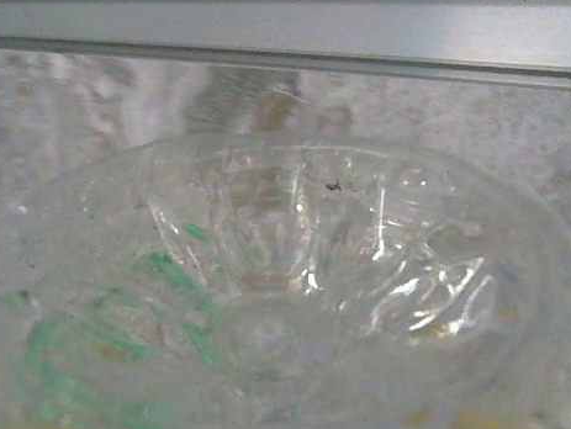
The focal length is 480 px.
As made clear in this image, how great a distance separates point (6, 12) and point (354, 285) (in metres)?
0.291

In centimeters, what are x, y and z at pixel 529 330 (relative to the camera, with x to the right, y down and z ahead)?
(7.8, 3.7, 15.5)

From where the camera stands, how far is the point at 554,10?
15.9 cm

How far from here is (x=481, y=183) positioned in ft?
0.544

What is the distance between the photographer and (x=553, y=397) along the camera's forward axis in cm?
14.8

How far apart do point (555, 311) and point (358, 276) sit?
6.4 cm

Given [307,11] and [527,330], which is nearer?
[527,330]

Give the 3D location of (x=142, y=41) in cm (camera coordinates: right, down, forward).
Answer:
(-7.2, -8.7, 24.3)

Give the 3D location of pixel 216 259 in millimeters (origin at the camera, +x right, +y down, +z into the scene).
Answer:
(-27, 18, 188)

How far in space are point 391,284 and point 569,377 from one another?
2.42 inches

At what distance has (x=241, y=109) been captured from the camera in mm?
212

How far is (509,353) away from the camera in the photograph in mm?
152

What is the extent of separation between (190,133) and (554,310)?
16.3 cm

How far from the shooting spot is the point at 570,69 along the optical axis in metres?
0.157

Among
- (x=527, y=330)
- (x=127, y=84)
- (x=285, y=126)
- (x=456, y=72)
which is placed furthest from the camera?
(x=127, y=84)

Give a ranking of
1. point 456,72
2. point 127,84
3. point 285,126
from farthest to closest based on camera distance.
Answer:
point 127,84
point 285,126
point 456,72

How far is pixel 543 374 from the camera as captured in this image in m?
0.150

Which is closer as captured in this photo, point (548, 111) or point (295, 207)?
point (548, 111)

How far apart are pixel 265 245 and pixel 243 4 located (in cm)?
10.9

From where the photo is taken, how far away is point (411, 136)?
0.177 metres

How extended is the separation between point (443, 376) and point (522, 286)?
0.040m

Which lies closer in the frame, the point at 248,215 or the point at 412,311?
the point at 412,311

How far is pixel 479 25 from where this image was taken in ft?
0.557
